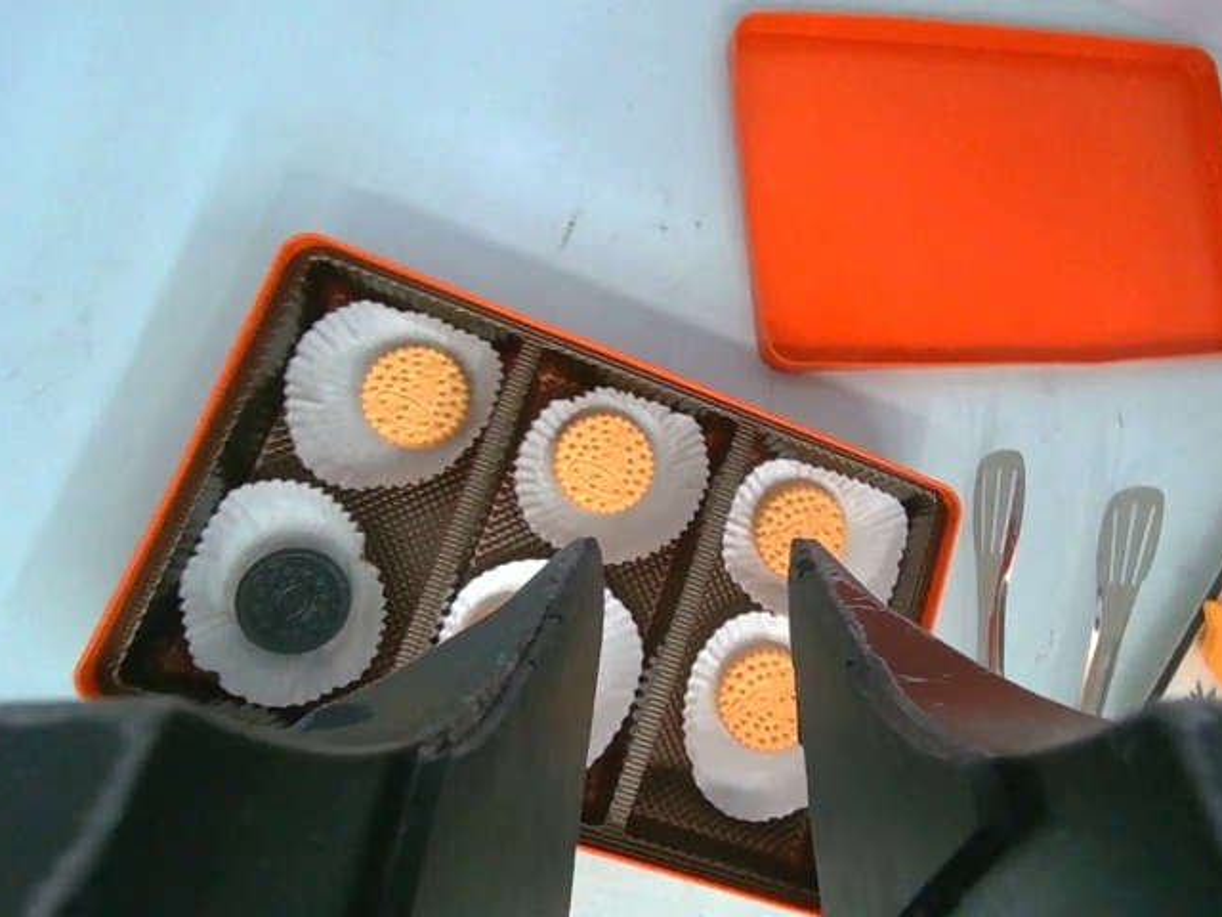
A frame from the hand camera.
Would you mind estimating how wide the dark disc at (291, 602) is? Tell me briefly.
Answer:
The dark disc at (291, 602) has a width of 4.6 cm.
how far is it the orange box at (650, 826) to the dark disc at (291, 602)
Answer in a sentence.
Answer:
The vector from the orange box at (650, 826) to the dark disc at (291, 602) has a length of 18.4 cm.
